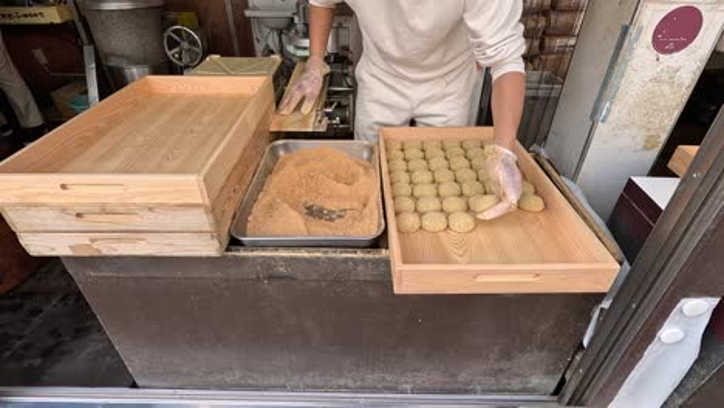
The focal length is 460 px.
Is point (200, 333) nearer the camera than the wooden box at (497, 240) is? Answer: No
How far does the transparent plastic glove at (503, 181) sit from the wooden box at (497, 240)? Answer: 11.0 cm
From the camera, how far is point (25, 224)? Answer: 73.7 cm
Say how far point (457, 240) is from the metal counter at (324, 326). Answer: 32.7 cm
